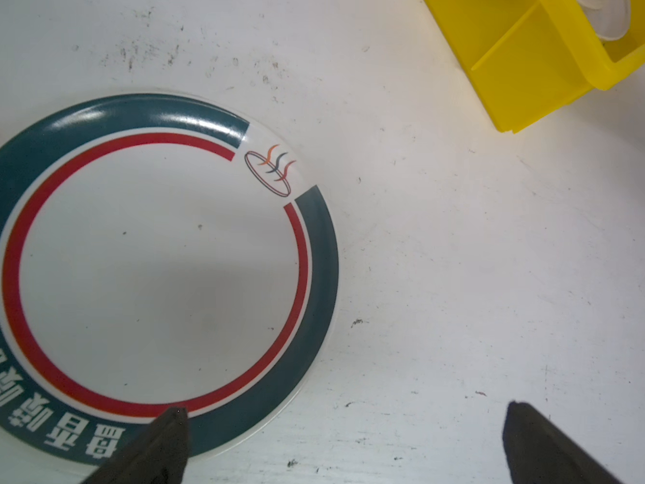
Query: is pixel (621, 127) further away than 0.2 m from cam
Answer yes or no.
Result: yes
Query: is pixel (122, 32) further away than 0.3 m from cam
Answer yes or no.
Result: no
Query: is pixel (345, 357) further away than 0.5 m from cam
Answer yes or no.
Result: no
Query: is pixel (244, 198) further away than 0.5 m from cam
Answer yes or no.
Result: no
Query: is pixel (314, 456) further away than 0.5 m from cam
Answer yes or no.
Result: no
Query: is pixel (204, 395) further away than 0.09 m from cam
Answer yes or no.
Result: yes
